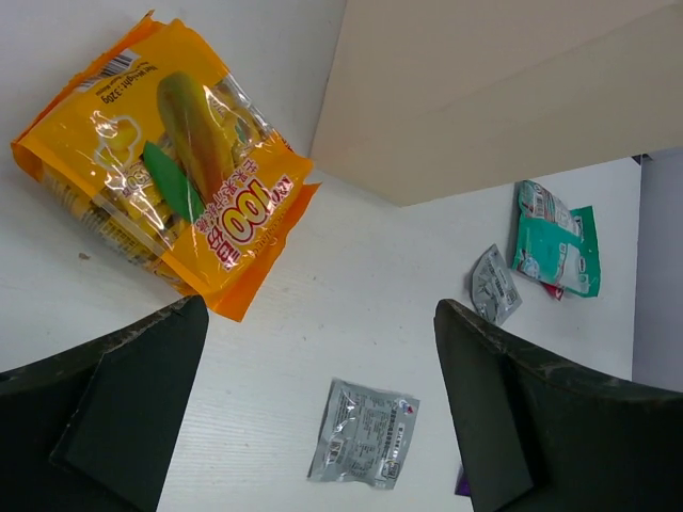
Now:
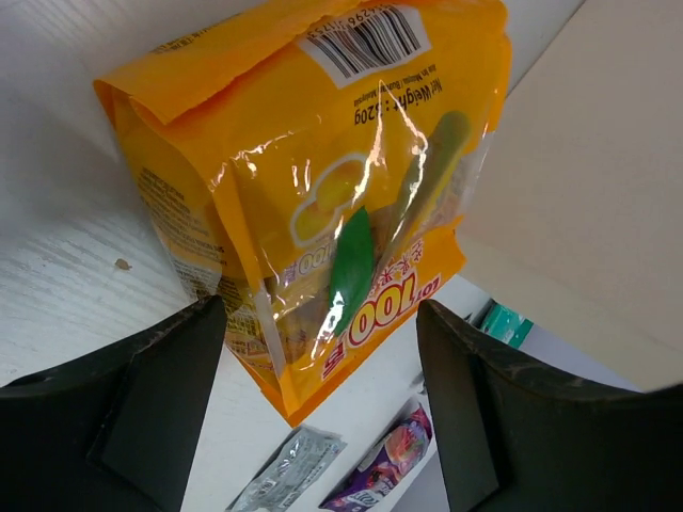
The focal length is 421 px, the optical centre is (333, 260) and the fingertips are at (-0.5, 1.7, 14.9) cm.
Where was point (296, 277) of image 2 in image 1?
[131, 192]
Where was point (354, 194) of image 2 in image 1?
[136, 136]
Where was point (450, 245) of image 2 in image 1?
[291, 157]
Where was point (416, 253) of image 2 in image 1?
[251, 168]
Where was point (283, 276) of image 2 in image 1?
[117, 191]
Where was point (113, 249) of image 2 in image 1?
[72, 247]
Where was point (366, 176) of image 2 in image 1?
[136, 125]
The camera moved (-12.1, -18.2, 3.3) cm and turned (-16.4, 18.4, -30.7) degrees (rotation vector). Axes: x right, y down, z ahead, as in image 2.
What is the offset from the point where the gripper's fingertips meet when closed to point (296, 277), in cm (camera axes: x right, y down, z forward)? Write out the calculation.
In image 1: (131, 192)
Lens distortion: small
Without the rotation = (131, 192) rotated by (16.4, -18.4, 30.7) degrees = (19, -156)
Disparity in y = -156 − 277 = -433 px
Pixels from centre = -156 − 260 = -416 px
Depth = (focal length × move down − pixels from centre × move ahead) ÷ disparity = (421 × (-18.2) − (-416) × 3.3) ÷ (-433) = (-7662.2 − (-1372.8)) ÷ (-433) = -6289.4 ÷ (-433) = 14.5 cm
Right of the camera = (x − centre x) × depth ÷ focal length = (296 − 333) × 14.5 ÷ 421 = -1.3 cm
Down from the camera = (y − centre y) × depth ÷ focal length = (277 − 260) × 14.5 ÷ 421 = 0.6 cm
Offset = (right, down, depth) − fingertips = (-1.3, 0.6, 14.5) − (-0.5, 1.7, 14.9) = (-0.8, -1.1, -0.4) cm
Is that point where the fingertips would close? maybe
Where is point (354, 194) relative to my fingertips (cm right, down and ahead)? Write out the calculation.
In image 1: (136, 136)
Lens distortion: small
Without the rotation = (136, 136) rotated by (16.4, -18.4, 30.7) degrees = (60, -232)
Disparity in y = -232 − 194 = -426 px
Pixels from centre = -232 − 260 = -492 px
Depth = (focal length × move down − pixels from centre × move ahead) ÷ disparity = (421 × (-18.2) − (-492) × 3.3) ÷ (-426) = (-7662.2 − (-1623.6)) ÷ (-426) = -6038.6 ÷ (-426) = 14.2 cm
Right of the camera = (x − centre x) × depth ÷ focal length = (354 − 333) × 14.2 ÷ 421 = 0.7 cm
Down from the camera = (y − centre y) × depth ÷ focal length = (194 − 260) × 14.2 ÷ 421 = -2.2 cm
Offset = (right, down, depth) − fingertips = (0.7, -2.2, 14.2) − (-0.5, 1.7, 14.9) = (1.2, -3.9, -0.7) cm
Is that point where the fingertips would close? no
